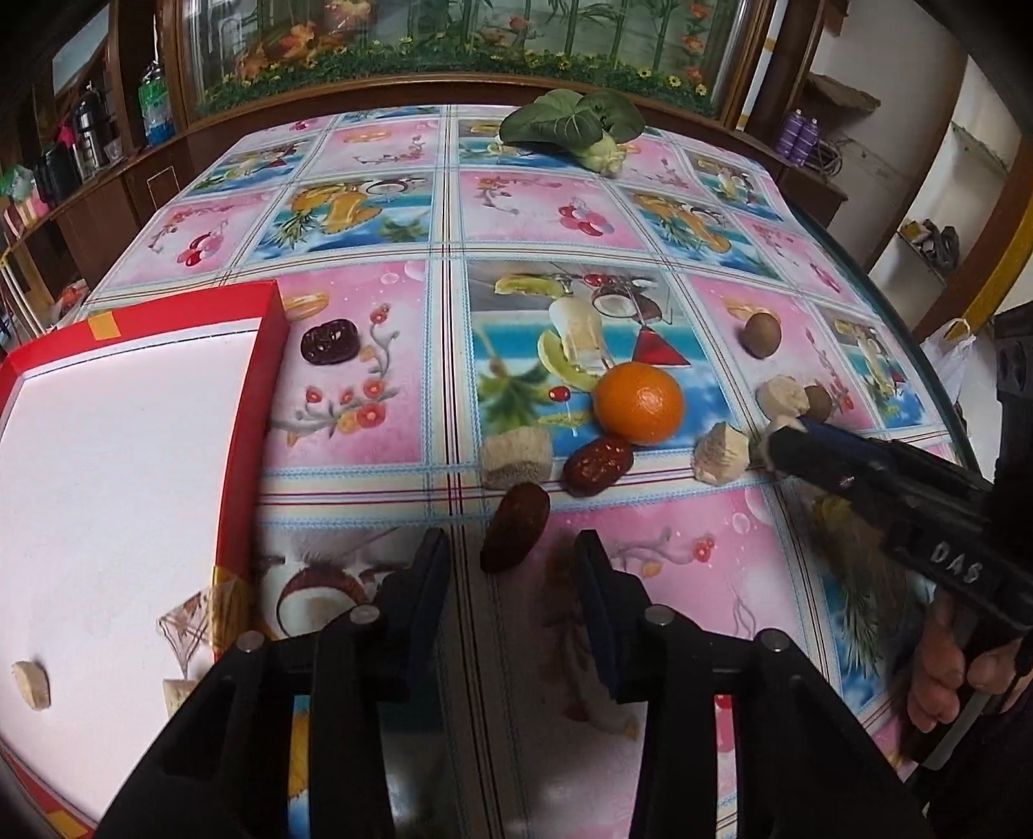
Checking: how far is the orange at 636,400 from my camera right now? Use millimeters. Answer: About 135 millimeters
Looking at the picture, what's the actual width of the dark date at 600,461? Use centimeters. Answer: About 1.7 centimeters
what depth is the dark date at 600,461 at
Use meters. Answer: About 0.133 meters
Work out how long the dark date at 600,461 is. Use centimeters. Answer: About 2.8 centimeters
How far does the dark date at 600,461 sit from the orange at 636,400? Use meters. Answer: About 0.025 meters
